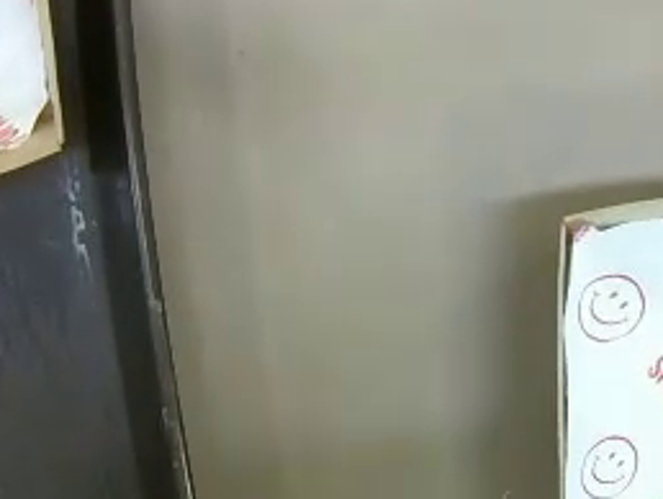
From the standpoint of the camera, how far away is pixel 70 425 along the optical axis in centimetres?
23.0

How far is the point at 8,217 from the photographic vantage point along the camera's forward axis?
0.223m

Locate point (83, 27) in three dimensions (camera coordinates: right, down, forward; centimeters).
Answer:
(-5.9, -5.3, 21.2)

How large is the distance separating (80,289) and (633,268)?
0.139 metres

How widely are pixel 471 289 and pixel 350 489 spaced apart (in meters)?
0.060

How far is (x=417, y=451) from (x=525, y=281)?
5.1 centimetres

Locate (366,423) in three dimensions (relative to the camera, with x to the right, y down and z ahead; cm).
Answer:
(0.8, 4.4, 23.3)

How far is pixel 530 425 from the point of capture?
233 millimetres

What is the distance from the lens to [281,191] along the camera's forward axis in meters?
0.227

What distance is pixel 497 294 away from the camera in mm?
229

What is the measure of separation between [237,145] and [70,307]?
0.187ft

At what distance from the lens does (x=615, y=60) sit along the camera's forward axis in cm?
22.3

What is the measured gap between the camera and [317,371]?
231mm

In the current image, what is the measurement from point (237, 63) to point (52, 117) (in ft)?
0.151

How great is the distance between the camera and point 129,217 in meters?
0.223

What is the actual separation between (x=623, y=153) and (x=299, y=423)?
0.349 feet

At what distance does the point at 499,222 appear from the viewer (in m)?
0.227

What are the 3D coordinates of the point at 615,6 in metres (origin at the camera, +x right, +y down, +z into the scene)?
(0.069, -0.062, 0.221)
